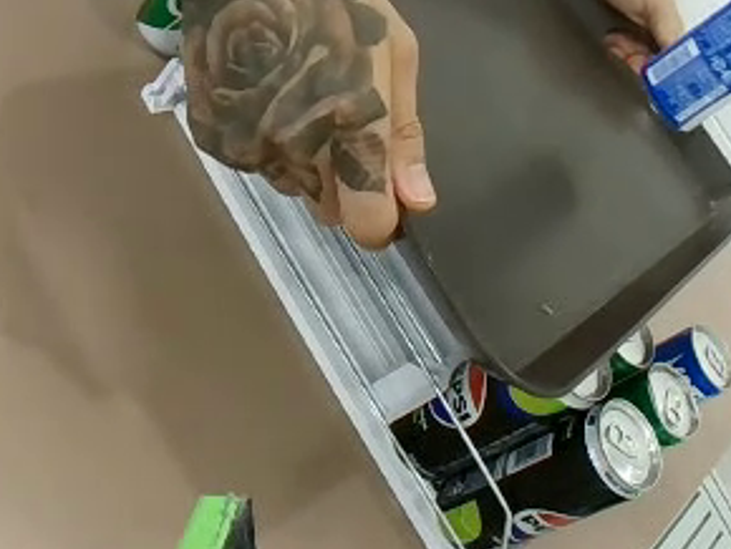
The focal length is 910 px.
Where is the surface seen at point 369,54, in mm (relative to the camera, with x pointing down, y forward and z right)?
(-88, 356, 2)

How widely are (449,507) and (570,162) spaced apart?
23.4 cm

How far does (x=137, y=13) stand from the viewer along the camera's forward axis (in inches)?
24.21

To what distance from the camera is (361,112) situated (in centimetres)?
35.6

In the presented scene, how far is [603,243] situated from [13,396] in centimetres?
36.1

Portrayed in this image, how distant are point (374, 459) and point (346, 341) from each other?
78 mm

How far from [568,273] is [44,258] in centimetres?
29.7

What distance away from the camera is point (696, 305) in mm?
922

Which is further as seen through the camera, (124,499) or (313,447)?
(313,447)

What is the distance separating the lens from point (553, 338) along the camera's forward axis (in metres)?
0.481

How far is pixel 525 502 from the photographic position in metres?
0.501

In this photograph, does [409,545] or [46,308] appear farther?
[409,545]

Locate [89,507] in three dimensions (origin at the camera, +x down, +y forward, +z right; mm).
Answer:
(118, 435, -138)

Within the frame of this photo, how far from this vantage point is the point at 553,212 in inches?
21.19

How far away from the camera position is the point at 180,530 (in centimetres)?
46.1

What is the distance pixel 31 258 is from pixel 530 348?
27.2cm

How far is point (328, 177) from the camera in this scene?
0.370m

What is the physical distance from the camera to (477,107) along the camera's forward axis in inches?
21.29

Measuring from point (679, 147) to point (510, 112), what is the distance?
8.78 inches

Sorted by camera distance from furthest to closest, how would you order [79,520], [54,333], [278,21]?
[54,333] → [79,520] → [278,21]

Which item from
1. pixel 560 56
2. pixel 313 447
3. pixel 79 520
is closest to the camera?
pixel 79 520

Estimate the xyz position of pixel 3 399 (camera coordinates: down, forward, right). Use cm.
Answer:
(6.4, 43.2, -18.1)

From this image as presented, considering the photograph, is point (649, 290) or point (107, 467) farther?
point (649, 290)
